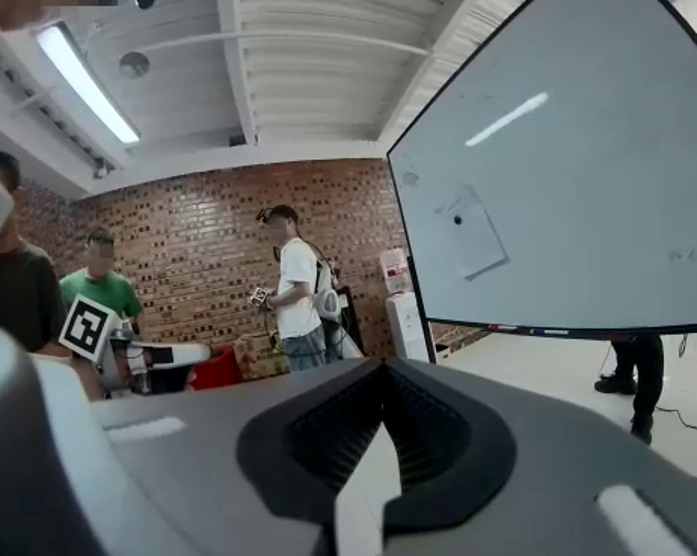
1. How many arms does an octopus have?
Eight arms
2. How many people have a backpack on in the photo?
One person
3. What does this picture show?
It shows a wide-angle view over a gripper in an indoor room, with several people standing around, a brick wall behind them and a big board on the right.
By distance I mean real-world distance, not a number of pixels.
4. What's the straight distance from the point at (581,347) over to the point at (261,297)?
around 251 centimetres
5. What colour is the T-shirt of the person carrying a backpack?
The T-shirt is white.
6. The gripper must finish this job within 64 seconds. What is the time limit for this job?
64 seconds
